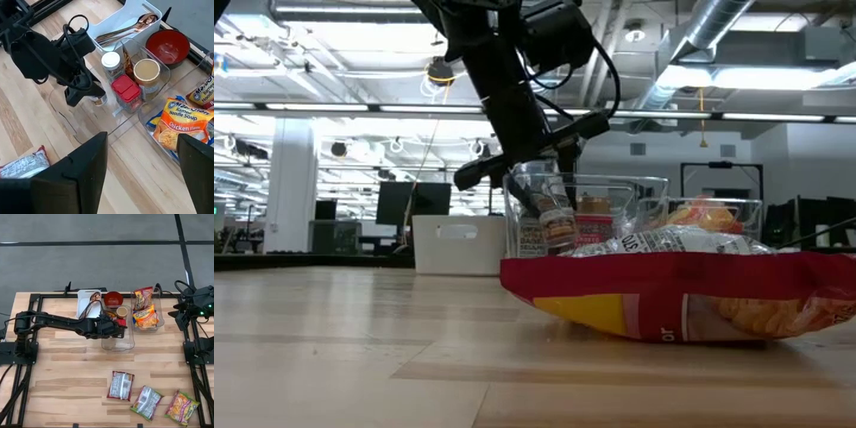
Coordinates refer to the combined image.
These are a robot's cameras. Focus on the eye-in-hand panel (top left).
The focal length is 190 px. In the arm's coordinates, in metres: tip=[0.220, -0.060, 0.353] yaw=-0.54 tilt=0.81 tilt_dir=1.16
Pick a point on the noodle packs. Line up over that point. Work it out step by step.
Noodle packs: pixel (185, 121)
Spot straight below the gripper: (152, 184)
Error right in the image ≈ 0.073 m
Error up in the image ≈ 0.112 m
Image right, in the arm's axes = (cos(yaw), sin(yaw)) = (cos(-0.54), sin(-0.54)) = (0.858, -0.514)
Image up, in the arm's axes = (-sin(yaw), cos(yaw)) = (0.514, 0.858)
Move = error right · image right + error up · image up = 0.073 · (0.858, -0.514) + 0.112 · (0.514, 0.858) = (0.120, 0.059) m
Target = tip + move = (0.220, -0.060) + (0.120, 0.059) = (0.340, -0.001) m
Length of the move = √(0.120² + 0.059²) = 0.134 m
Lined up to begin with (within 0.02 m)? 0.134 ≥ 0.02, so no
